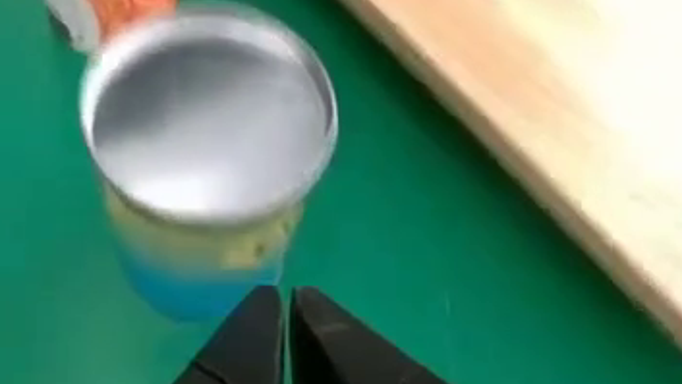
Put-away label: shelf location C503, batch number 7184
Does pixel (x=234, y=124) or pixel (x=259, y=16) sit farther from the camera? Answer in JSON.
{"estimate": "pixel (x=259, y=16)"}
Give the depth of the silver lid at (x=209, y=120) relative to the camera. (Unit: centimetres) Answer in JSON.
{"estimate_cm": 16.3}
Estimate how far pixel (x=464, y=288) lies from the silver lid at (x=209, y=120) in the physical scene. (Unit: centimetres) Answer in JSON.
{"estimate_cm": 14.3}
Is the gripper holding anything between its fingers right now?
No, the black fingers are closed with nothing visible between them.
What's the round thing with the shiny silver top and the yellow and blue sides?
It looks like a can or tin standing upright.
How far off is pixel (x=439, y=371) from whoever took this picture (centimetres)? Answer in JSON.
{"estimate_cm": 24.6}
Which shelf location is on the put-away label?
C503
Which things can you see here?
A silver-topped can, part of an orange and white object, a light wooden board, a green surface and black gripper fingers.
